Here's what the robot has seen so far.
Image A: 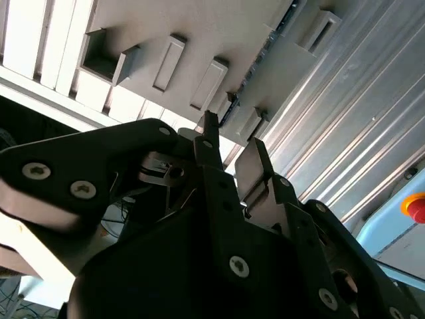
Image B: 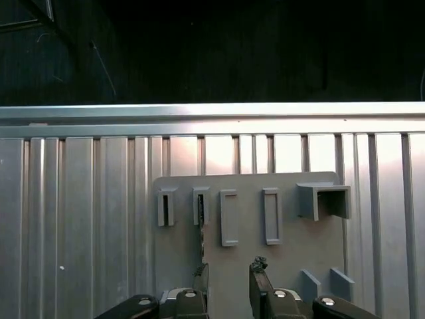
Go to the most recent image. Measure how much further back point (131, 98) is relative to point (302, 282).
0.839 metres

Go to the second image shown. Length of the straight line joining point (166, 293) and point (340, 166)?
0.241 metres

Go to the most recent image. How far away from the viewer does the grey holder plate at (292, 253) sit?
0.290 metres

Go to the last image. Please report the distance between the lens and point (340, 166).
0.303 metres

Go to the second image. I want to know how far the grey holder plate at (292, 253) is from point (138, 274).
0.172 metres

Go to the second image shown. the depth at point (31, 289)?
0.291 metres

